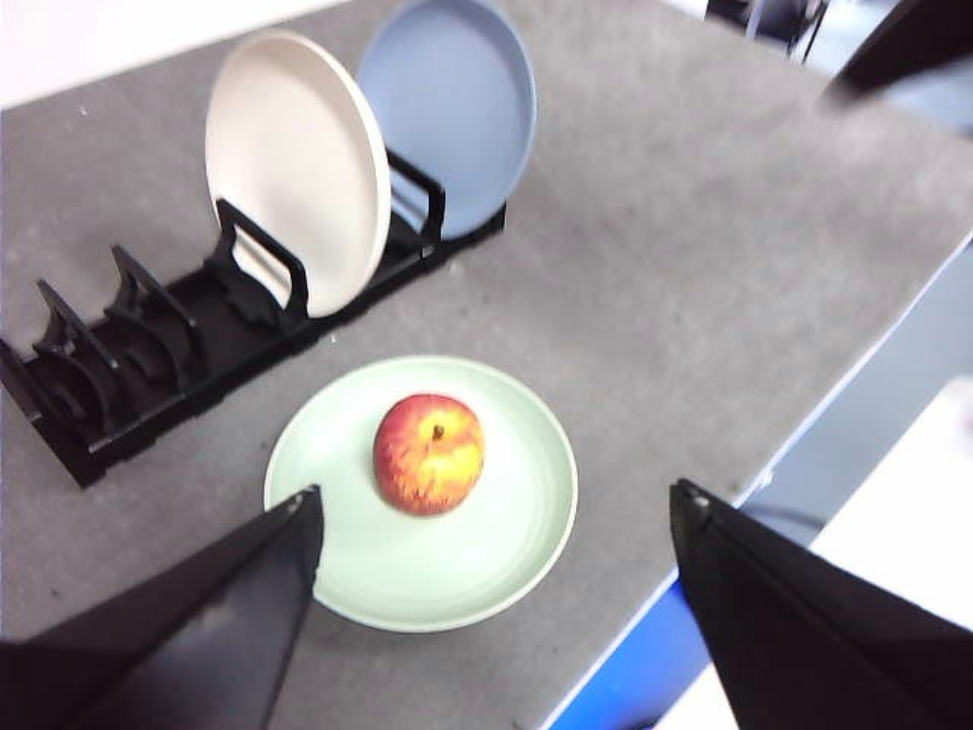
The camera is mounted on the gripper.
To bring the green plate near (397, 571) over to the rack near (102, 387), does the robot need to move it down or up in the image? -> up
Is the 5 inches finger gap too small to fit the apple near (427, 449)? Reply YES or NO. -> NO.
what sideways direction should the rack near (102, 387) move in to be centred in the image horizontally? -> right
Express, in the camera's frame, the shift needed to bring the rack near (102, 387) to the location of the apple near (427, 449): left/right, up/down, forward/back. Answer in inches. Count right and up and forward as positive. -> (+9, -1, -2)
The green plate near (397, 571): which way does the rack near (102, 387) have to move to get there, right or left? -> right
